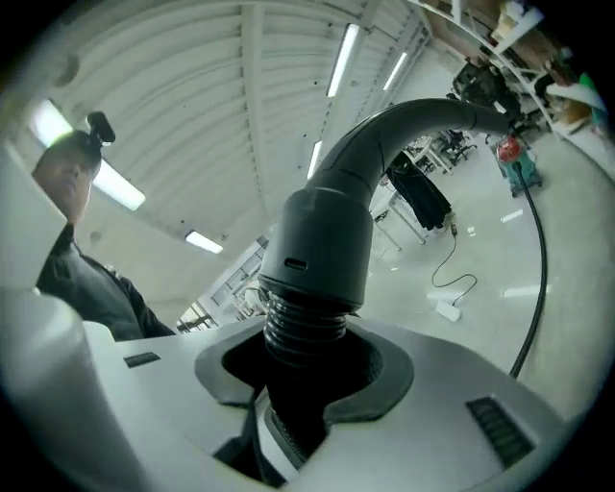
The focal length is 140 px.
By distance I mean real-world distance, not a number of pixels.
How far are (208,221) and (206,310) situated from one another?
6101 mm

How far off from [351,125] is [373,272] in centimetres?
468.4

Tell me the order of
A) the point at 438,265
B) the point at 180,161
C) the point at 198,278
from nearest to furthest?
1. the point at 438,265
2. the point at 180,161
3. the point at 198,278

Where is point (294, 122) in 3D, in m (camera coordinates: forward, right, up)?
(2.322, -0.202, 2.314)

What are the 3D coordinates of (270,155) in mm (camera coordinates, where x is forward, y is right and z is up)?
(2583, -682, 1737)

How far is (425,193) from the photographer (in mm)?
1405

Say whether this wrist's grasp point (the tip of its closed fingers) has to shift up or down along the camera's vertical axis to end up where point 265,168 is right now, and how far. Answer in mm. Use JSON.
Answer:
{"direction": "up", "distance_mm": 1458}

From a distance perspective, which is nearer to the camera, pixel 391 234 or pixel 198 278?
pixel 391 234

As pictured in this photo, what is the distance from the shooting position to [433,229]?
5.379ft

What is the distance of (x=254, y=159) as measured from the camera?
234.7 cm

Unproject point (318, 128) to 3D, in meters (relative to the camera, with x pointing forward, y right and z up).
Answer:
(2.960, 0.323, 2.758)

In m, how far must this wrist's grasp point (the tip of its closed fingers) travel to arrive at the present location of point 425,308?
1.431

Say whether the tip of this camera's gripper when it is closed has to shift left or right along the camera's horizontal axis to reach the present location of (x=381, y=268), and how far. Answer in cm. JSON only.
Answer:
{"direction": "right", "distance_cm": 128.6}

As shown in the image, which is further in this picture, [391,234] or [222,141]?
[391,234]

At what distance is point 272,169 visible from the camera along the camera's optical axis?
296.0 cm

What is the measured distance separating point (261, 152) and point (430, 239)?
282.5cm

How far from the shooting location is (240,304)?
3688mm

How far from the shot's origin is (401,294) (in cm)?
138.5

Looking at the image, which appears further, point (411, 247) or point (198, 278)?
point (198, 278)

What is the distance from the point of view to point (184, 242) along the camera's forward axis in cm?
230.2

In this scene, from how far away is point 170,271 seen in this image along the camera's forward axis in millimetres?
2397

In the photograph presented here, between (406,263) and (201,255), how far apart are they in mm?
4001

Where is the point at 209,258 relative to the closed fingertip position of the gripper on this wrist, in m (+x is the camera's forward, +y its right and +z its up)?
(3.221, -2.450, -0.353)

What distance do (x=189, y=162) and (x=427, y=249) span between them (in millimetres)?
3260

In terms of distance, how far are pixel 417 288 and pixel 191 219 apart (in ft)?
11.041

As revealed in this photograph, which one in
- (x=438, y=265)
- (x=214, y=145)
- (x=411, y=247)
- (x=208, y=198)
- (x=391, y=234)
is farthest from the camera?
(x=391, y=234)

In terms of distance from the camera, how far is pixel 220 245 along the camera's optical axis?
9.532 ft
